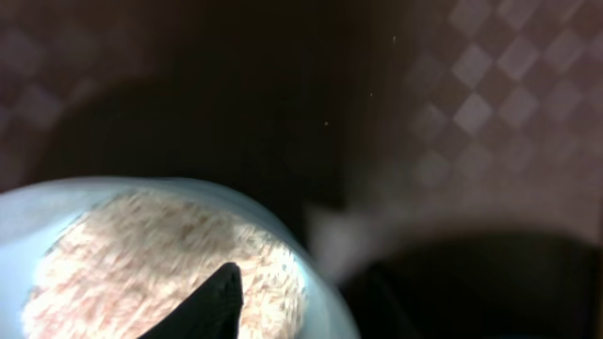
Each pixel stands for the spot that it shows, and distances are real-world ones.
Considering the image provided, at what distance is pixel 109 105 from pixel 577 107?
0.543ft

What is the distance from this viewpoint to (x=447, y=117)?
0.11 meters

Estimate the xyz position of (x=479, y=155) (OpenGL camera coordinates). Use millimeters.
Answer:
(65, 5, -113)

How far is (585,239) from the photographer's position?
0.12 m

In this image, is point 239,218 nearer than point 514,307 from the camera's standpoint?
Yes

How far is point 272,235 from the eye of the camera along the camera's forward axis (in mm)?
106

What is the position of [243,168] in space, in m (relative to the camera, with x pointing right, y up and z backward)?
(-0.021, 0.001, -0.108)

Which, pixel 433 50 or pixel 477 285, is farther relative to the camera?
pixel 477 285

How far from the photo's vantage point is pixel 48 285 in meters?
0.11

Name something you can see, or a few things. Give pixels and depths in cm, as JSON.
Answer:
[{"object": "white rice grains", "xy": [142, 254], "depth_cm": 10.6}, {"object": "pale round bowl", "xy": [325, 292], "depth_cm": 11.6}]

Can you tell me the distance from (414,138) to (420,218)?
0.03m

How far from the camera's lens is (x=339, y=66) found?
103 millimetres

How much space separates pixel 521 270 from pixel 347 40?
0.12 metres

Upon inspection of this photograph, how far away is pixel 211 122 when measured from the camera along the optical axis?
10.4 centimetres

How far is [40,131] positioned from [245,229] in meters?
0.08

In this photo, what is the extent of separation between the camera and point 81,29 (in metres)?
0.10

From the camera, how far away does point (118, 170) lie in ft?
0.35
